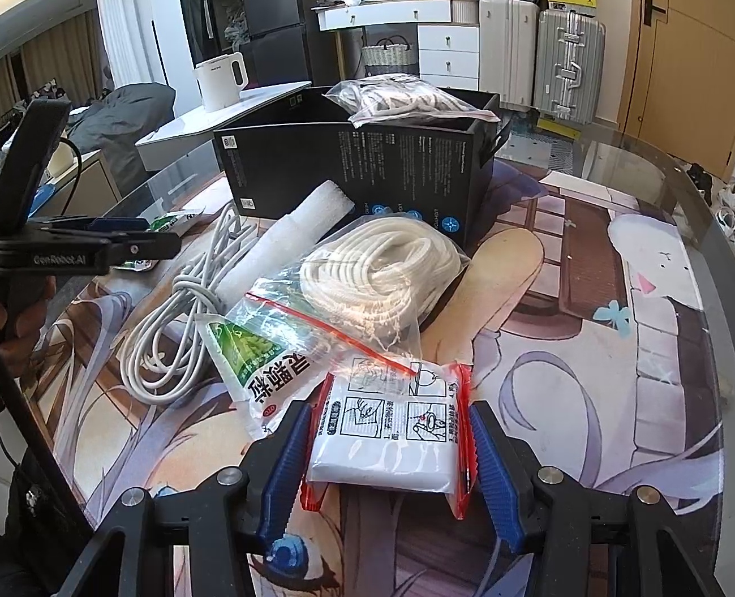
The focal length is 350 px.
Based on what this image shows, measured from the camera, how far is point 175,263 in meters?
0.226

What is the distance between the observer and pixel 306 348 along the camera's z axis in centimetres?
13.2

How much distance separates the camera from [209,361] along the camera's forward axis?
157mm

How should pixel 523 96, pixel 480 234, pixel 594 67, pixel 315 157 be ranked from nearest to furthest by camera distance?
pixel 315 157, pixel 480 234, pixel 594 67, pixel 523 96

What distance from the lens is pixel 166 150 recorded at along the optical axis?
41.48 inches

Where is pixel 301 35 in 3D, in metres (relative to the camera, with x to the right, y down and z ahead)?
(-0.449, -1.691, 1.731)

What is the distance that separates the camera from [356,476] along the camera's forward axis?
91 millimetres

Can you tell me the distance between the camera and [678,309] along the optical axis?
0.150 meters

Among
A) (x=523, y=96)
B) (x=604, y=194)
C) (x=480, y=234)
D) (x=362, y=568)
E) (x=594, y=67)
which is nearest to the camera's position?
(x=362, y=568)

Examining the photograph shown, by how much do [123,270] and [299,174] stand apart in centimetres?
17.1

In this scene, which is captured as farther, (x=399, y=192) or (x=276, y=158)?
(x=276, y=158)

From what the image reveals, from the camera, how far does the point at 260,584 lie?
0.285 feet

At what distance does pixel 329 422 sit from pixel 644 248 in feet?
0.795

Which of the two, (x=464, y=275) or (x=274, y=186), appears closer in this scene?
(x=464, y=275)

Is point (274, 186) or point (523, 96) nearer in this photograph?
point (274, 186)

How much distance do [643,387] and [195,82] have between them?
346.2cm

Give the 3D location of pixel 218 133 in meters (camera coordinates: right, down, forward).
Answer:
(-0.105, -0.117, 0.208)

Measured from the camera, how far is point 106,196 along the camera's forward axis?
1.991 feet

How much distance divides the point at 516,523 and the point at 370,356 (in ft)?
0.253

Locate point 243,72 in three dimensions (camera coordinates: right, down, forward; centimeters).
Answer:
(-52.1, -93.2, 113.6)

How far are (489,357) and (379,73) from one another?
2237mm

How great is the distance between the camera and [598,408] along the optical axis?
120 mm

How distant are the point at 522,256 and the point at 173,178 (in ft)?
1.341
